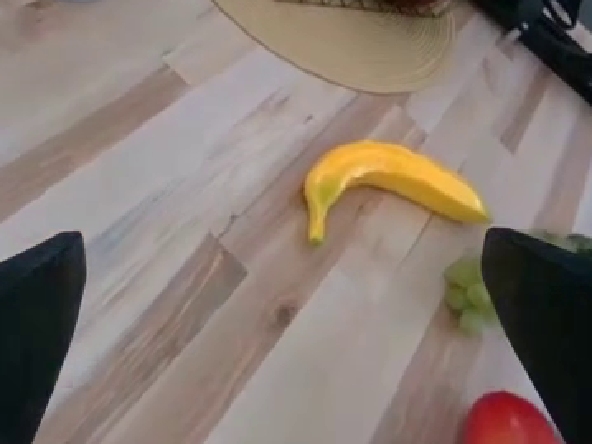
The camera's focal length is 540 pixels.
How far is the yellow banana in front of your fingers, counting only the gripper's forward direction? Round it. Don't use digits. Thirty-one centimetres.
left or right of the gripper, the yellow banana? Right.
